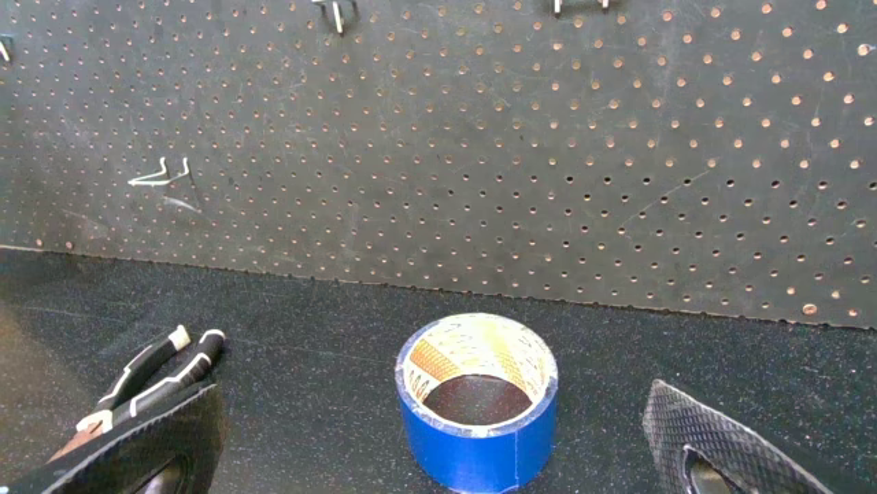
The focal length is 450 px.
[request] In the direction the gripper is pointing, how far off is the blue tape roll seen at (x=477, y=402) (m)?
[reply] 0.137 m.
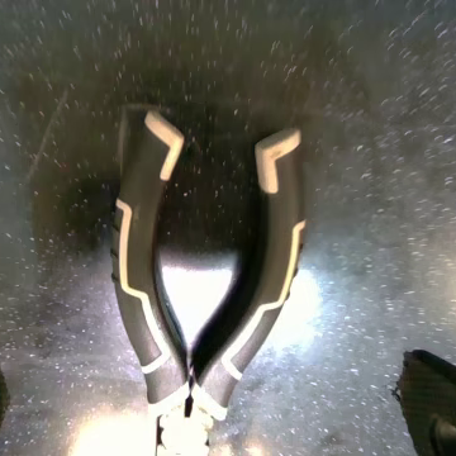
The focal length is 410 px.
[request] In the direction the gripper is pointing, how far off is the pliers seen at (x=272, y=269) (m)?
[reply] 0.036 m.
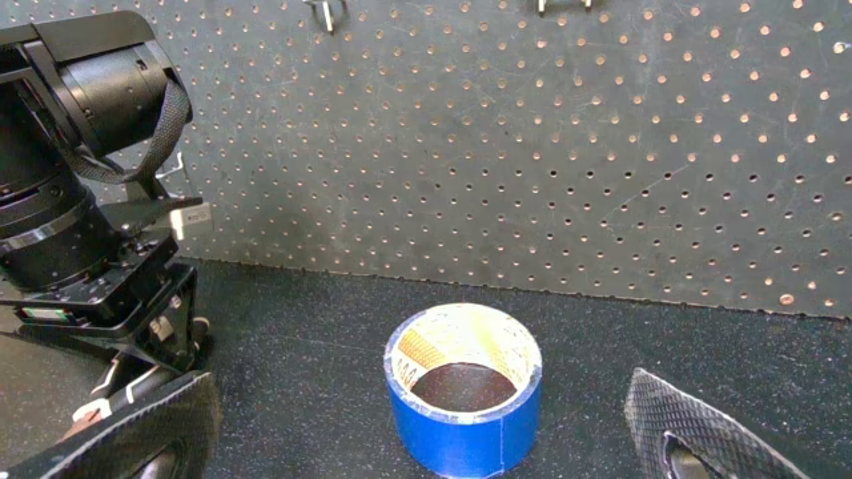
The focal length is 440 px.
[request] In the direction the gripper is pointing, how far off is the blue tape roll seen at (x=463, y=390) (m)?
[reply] 0.136 m.
